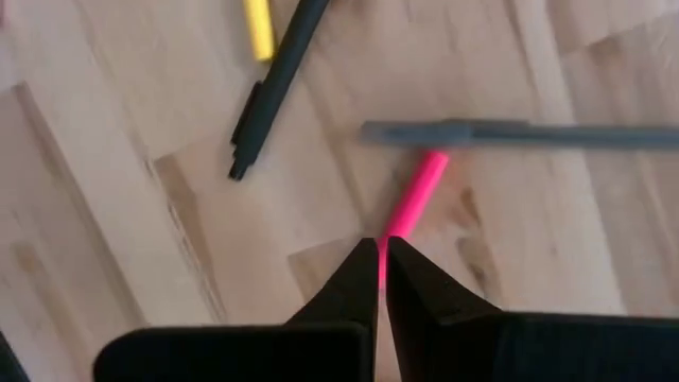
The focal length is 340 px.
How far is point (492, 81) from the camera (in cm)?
13.2
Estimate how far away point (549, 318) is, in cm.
3.5
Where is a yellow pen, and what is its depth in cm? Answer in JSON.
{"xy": [262, 36], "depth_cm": 13.4}
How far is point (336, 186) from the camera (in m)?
0.150
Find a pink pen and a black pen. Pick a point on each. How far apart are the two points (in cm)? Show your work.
Pink pen: pixel (408, 210), depth ≈ 14.1 cm
Black pen: pixel (267, 96), depth ≈ 13.9 cm
Difference across the image ≈ 7.4 cm
Depth difference = 14.1 − 13.9 = 0.2 cm
Straight-line distance = √(difference across the image² + depth difference²) = √(7.4² + 0.2²) = 7.4 cm
